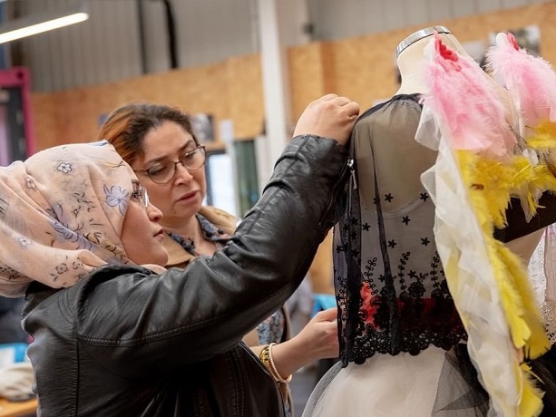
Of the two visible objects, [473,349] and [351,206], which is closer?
[473,349]

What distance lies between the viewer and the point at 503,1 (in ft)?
20.9

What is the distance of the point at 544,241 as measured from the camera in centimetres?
156

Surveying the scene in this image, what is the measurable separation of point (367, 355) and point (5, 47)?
9.51 metres

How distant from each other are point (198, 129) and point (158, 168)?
6210mm

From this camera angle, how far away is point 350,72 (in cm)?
699

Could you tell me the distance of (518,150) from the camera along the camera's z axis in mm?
1395

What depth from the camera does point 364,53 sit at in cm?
685

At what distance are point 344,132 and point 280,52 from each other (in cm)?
594

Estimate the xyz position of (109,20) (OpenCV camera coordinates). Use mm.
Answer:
(-1856, -2072, 9329)

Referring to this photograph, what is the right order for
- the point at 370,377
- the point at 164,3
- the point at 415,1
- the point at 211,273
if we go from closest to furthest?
the point at 211,273 → the point at 370,377 → the point at 415,1 → the point at 164,3

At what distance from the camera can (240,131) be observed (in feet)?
25.4

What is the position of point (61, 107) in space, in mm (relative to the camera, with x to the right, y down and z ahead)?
(-2509, -1171, 9832)

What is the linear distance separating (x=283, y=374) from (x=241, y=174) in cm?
580

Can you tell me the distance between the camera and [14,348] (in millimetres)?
3741

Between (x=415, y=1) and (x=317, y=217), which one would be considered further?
(x=415, y=1)

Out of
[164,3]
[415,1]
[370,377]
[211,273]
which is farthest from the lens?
[164,3]

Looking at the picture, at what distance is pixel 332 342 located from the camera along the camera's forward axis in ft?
5.57

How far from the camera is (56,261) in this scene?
1.28 meters

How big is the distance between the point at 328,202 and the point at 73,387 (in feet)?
1.54

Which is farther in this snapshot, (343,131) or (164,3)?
(164,3)

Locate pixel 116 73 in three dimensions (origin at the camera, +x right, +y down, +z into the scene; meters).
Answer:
(-1.79, -1.50, 9.41)

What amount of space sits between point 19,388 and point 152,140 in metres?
1.65
